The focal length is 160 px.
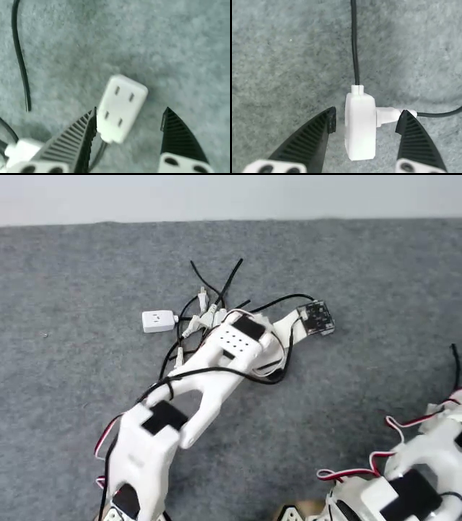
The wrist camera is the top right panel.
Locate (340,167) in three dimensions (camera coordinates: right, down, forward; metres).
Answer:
(-0.009, 0.078, 0.158)

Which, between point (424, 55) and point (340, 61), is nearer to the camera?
point (340, 61)

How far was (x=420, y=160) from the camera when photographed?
8.1cm

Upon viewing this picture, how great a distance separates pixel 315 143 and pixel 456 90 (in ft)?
0.558

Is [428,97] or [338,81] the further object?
[428,97]

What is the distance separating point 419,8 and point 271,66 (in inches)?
6.09

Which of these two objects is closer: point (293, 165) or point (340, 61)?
point (293, 165)

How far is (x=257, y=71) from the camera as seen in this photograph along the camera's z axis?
13.8cm

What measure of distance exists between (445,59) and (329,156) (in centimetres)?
15.8

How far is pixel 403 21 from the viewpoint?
0.545 feet

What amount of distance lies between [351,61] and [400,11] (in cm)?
7.3

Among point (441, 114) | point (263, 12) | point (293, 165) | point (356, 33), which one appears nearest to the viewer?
point (293, 165)

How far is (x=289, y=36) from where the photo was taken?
0.141 meters

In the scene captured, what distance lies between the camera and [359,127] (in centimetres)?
12.6

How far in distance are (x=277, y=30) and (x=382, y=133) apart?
0.135 metres

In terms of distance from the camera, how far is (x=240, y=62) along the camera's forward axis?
0.446 ft

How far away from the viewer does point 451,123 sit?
19.3 cm

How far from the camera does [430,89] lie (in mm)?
180

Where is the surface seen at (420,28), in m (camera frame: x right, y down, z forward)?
(0.073, -0.061, 0.170)

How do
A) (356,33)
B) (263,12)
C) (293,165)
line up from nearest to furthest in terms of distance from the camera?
(293,165)
(263,12)
(356,33)

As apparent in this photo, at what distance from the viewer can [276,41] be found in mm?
139

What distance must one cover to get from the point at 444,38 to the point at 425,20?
0.096 feet

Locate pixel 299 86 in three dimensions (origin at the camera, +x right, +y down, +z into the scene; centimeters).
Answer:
(-4.5, 0.0, 14.4)
